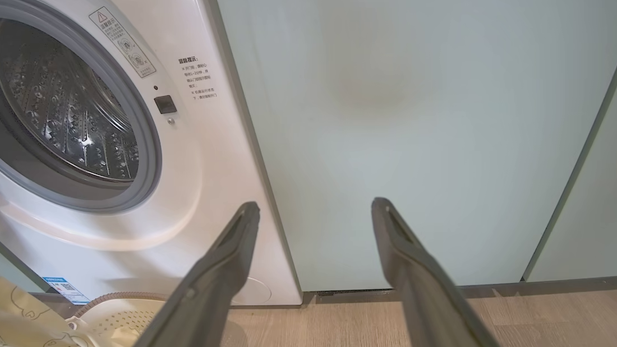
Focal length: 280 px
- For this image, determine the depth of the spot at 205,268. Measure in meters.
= 0.08
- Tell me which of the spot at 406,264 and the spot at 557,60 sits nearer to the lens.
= spot at 406,264
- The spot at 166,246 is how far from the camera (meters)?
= 0.50
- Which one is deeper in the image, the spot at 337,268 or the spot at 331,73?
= spot at 337,268
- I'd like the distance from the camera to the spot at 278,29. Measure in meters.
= 0.28
